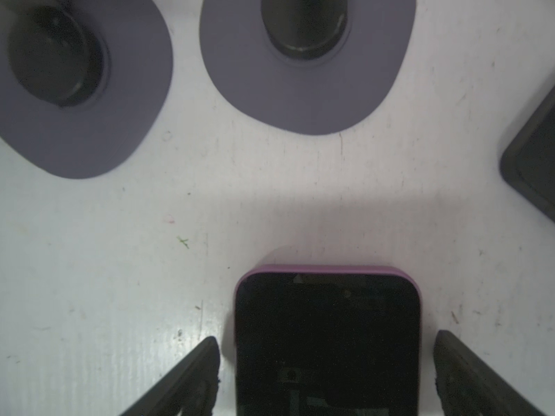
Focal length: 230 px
The camera sees the phone at (327, 316) at a depth of 0.081 m.
The table at (105, 252) and the phone at (327, 316) sit about 0.097 m from each other.
Along the camera's viewing axis, the table at (105, 252) is 0.112 m out.
The distance between the camera and point (542, 159) comes out to 0.069 m.
The distance between the lens and point (276, 140) is 0.097 m.
The image puts point (218, 56) at a depth of 0.102 m.
From the viewpoint of this photo, point (522, 117) is 0.077 m away.
From the look of it, point (187, 373) is 0.075 m from the camera.
